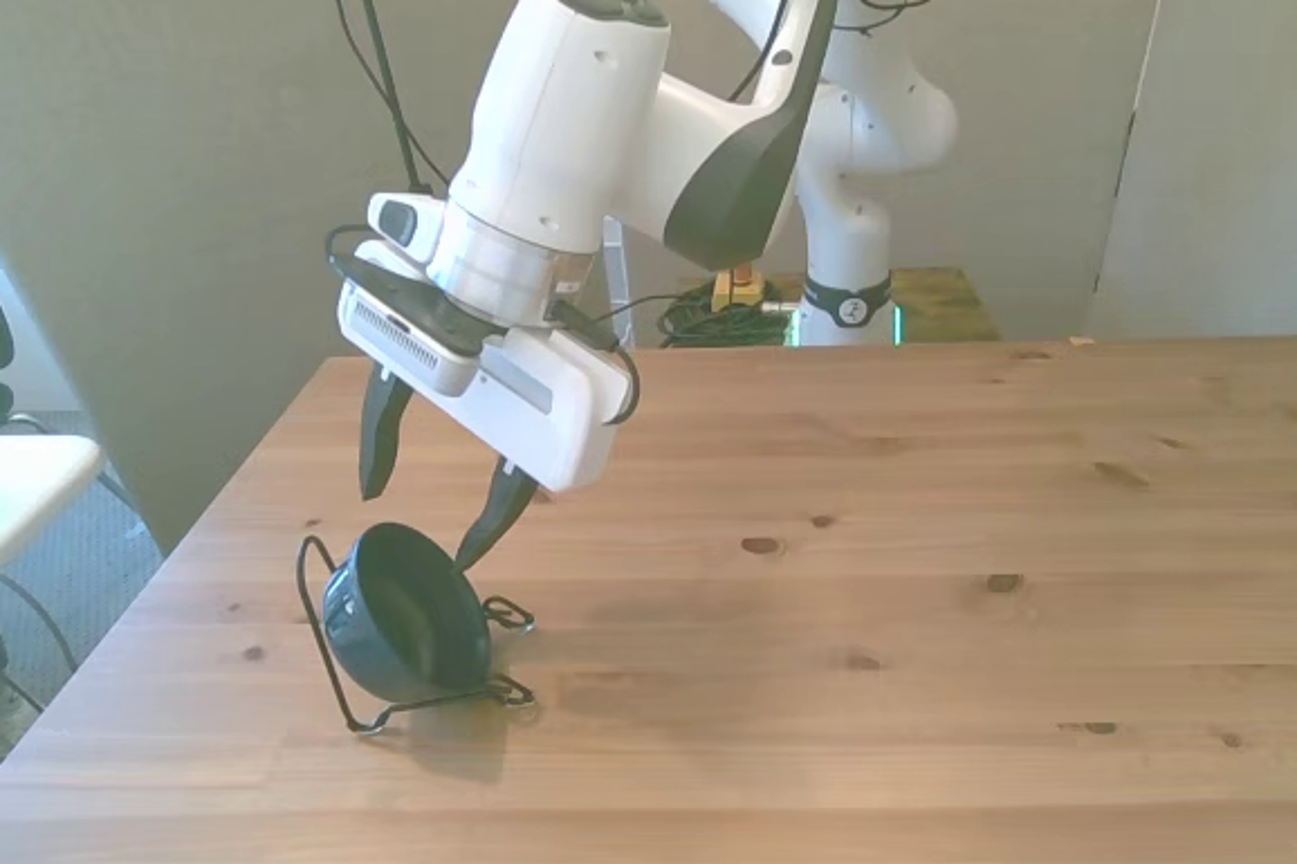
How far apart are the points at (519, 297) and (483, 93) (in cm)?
10.4
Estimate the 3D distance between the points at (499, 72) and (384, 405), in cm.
22.4
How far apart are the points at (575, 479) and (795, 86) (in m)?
0.285
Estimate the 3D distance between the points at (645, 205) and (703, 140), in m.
0.051
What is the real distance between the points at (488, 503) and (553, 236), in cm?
16.7
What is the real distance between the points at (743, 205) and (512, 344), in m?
0.155
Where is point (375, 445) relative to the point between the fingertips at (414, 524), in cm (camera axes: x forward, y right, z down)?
-1.0, -2.1, -5.1
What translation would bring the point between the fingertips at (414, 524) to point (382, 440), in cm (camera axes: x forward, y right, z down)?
-0.8, -1.7, -5.4
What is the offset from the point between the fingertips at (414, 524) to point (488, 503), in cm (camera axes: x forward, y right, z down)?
-4.7, 6.0, -1.8
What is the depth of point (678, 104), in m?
0.515
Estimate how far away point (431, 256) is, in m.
0.476
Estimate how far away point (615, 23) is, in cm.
42.4
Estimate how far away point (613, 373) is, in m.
0.477
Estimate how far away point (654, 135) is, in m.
0.508
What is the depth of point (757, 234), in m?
0.526
